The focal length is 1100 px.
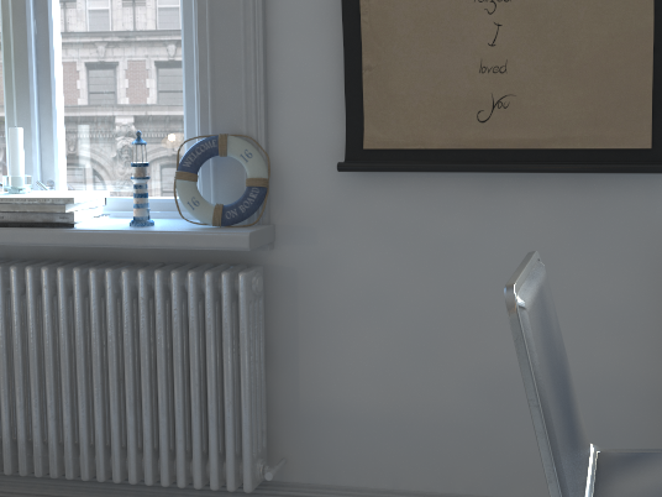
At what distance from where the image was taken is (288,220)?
273 centimetres

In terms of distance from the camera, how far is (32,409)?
2.83 metres

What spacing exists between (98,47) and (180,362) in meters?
0.88

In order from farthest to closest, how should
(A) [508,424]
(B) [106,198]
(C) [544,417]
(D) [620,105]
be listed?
1. (B) [106,198]
2. (A) [508,424]
3. (D) [620,105]
4. (C) [544,417]

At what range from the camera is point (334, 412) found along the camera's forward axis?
9.06 feet

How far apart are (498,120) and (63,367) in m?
1.24

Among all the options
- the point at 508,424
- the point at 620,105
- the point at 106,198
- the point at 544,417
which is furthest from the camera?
the point at 106,198

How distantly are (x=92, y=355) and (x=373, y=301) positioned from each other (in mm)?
714

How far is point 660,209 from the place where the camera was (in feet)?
8.15

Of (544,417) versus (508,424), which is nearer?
(544,417)

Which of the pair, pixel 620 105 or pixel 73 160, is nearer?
pixel 620 105

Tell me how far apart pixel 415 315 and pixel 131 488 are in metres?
0.89

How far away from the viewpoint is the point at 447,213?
8.59 feet

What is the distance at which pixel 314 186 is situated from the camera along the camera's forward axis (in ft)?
8.86

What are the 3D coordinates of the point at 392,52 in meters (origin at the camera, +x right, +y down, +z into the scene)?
(0.14, -0.46, 2.57)

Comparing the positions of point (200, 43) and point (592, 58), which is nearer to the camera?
point (592, 58)

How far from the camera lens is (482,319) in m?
2.63

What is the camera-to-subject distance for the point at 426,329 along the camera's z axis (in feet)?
8.76

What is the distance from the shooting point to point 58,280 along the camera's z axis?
9.05ft

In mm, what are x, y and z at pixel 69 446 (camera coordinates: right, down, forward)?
(-657, 499, 2812)

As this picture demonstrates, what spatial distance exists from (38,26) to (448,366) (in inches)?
55.5

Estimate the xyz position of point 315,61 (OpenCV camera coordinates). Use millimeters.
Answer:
(-37, -455, 2658)

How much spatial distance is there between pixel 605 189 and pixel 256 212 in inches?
33.5
